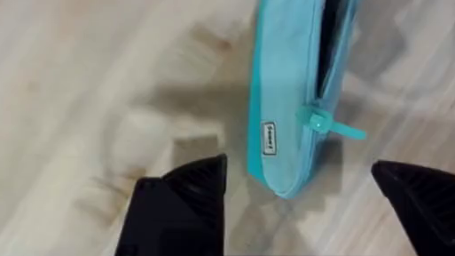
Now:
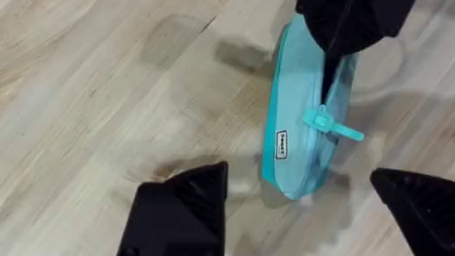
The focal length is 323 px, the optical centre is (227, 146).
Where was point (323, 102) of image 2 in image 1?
[318, 96]
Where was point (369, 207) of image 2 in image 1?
[362, 193]
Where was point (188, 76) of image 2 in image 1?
[151, 58]
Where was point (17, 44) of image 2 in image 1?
out of view
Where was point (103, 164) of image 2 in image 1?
[61, 171]
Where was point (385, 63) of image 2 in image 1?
[380, 29]
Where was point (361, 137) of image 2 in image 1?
[363, 136]
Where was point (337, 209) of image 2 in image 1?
[329, 198]
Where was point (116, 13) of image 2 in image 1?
out of view
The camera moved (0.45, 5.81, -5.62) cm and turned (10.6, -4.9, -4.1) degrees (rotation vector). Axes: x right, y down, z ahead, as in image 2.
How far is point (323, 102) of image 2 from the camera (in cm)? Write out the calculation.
Match in image 1: (318, 96)
Lens distortion: small
Without the rotation = (318, 96) rotated by (-10.6, 4.9, 4.1) degrees = (349, 163)
Parallax in y = 163 - 102 = 61 px
Pixels from centre = 163 - 146 = 17 px
Depth = (focal length * move down - pixels from centre * move ahead) / parallax = (323 * 5.81 - 17 * (-5.62)) / 61 = (1876.63 - (-95.54)) / 61 = 1972.17 / 61 = 32.3 cm
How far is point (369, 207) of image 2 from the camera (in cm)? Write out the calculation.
Match in image 1: (362, 193)
Lens distortion: small
Without the rotation = (362, 193) rotated by (-10.6, 4.9, 4.1) degrees = (397, 272)
Parallax in y = 272 - 207 = 65 px
Pixels from centre = 272 - 146 = 126 px
Depth = (focal length * move down - pixels from centre * move ahead) / parallax = (323 * 5.81 - 126 * (-5.62)) / 65 = (1876.63 - (-708.12)) / 65 = 2584.75 / 65 = 39.8 cm
